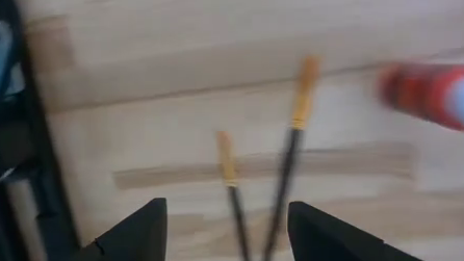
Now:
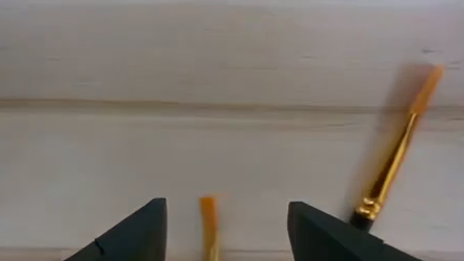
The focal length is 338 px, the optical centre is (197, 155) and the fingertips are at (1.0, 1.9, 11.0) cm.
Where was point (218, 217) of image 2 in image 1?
[229, 140]
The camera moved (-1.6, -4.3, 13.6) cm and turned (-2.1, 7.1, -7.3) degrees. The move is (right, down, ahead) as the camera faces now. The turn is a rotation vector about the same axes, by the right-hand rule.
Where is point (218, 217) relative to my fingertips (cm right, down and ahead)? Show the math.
In image 1: (229, 140)
Lens distortion: small
With the camera's turn undone = (229, 140) rotated by (2.1, -7.1, 7.3) degrees = (190, 129)
Shift in y = 129 − 217 = -88 px
Pixels from centre = 129 − 155 = -26 px
Depth = (focal length × move down − pixels from centre × move ahead) / shift = (338 × (-4.3) − (-26) × 13.6) / (-88) = (-1453.4 − (-353.6)) / (-88) = -1099.8 / (-88) = 12.5 cm
Right of the camera = (x − centre x) × depth / focal length = (218 − 197) × 12.5 / 338 = 0.8 cm
Down from the camera = (y − centre y) × depth / focal length = (217 − 155) × 12.5 / 338 = 2.3 cm
Offset = (right, down, depth) − fingertips = (0.8, 2.3, 12.5) − (1.0, 1.9, 11.0) = (-0.2, 0.4, 1.5) cm
Between the fingers? maybe
